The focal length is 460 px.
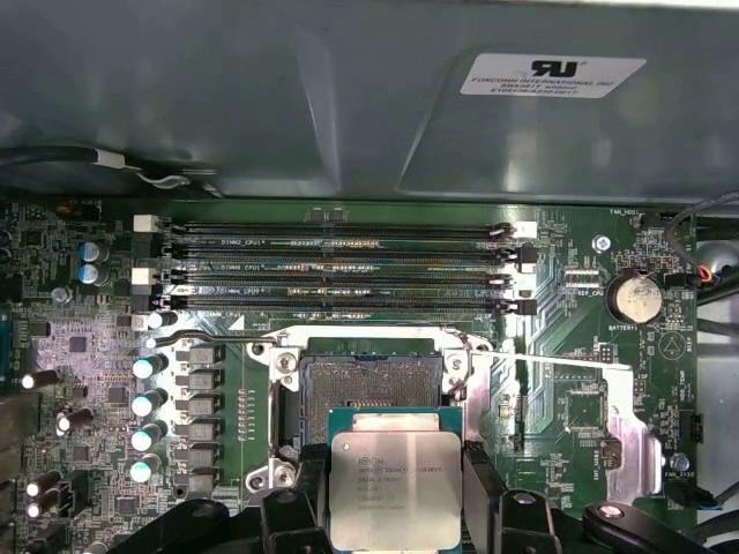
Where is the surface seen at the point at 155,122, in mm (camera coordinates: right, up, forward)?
(-54, 41, 117)

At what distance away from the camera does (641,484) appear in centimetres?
14.4

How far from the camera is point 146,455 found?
0.614 feet

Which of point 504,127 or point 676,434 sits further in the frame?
point 676,434

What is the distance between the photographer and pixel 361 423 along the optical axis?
0.498ft

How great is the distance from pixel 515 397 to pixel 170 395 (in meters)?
0.146

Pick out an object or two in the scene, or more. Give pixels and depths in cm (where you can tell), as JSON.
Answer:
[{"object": "cpu", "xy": [395, 491], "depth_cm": 14.8}, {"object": "socket", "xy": [370, 398]}]

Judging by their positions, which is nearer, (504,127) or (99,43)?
(99,43)

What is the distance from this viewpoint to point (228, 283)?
190 millimetres

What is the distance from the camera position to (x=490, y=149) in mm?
132

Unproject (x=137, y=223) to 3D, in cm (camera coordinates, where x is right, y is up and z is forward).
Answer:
(-8.7, 2.2, 17.3)

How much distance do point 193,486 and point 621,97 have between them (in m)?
0.194

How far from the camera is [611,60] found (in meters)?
0.079

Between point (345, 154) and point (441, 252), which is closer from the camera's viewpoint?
point (345, 154)

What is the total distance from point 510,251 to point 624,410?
70 millimetres

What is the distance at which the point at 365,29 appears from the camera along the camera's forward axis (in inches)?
2.83

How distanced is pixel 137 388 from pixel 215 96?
0.138m

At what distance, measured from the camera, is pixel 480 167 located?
0.151 metres
